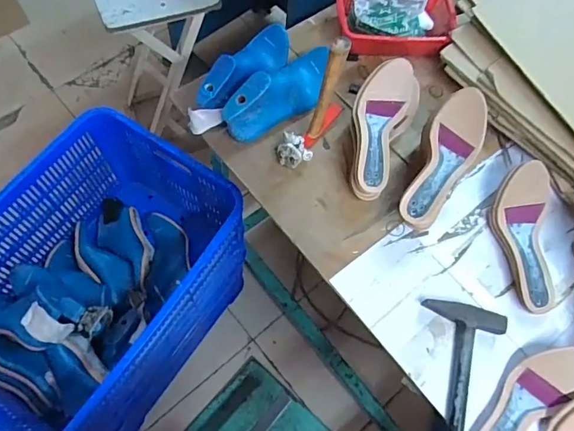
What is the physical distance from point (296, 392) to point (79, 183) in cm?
85.3

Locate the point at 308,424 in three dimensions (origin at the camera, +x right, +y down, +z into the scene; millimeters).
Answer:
(63, 605, 1336)

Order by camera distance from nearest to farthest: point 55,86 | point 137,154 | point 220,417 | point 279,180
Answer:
1. point 279,180
2. point 137,154
3. point 220,417
4. point 55,86

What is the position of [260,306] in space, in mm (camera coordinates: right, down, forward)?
(-84, 291, 1469)

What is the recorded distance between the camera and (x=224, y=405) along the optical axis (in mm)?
1342

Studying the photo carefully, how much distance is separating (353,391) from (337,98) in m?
0.817

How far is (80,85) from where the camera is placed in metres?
1.845

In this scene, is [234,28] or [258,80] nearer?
[258,80]

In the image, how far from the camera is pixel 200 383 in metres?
1.376

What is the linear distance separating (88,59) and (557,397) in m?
1.986

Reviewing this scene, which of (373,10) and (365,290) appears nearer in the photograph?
(365,290)

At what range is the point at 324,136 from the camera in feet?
2.721

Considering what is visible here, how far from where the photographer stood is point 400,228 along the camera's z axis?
0.761 metres

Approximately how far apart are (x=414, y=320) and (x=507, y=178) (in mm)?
284

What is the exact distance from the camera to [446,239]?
0.764 m

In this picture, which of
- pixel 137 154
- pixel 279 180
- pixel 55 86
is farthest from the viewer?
pixel 55 86

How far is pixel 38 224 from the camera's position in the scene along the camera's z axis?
105.5 centimetres

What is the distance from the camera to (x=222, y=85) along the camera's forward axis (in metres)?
0.756

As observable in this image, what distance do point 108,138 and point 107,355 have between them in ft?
1.621

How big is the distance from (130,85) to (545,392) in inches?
67.44

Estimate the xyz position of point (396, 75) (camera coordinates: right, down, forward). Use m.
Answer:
(0.182, -0.233, 0.767)

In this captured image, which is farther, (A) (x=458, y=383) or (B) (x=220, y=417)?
(B) (x=220, y=417)

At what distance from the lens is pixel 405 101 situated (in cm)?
78.3
